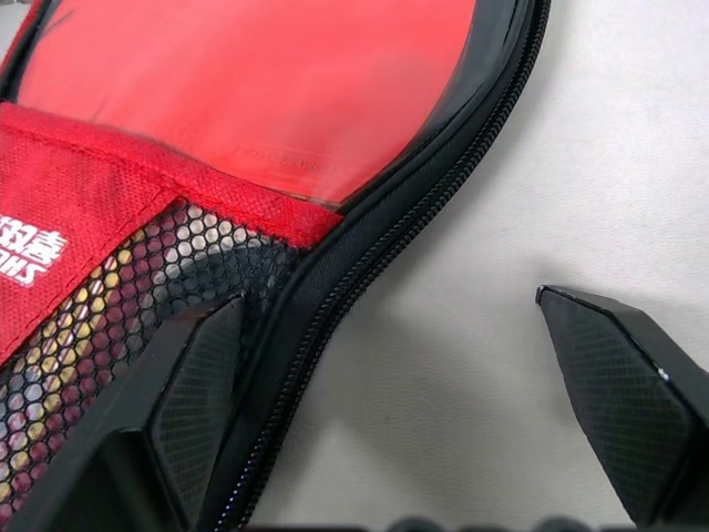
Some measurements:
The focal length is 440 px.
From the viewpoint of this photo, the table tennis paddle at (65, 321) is 10.9 cm away.
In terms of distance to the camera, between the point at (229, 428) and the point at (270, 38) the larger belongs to the point at (270, 38).
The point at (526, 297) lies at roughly 11.0 cm from the camera.
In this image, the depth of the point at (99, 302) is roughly 10.5 cm.
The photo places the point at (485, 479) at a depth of 10.0 cm.
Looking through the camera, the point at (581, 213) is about 11.3 cm away.
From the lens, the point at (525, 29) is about 11.6 cm away.
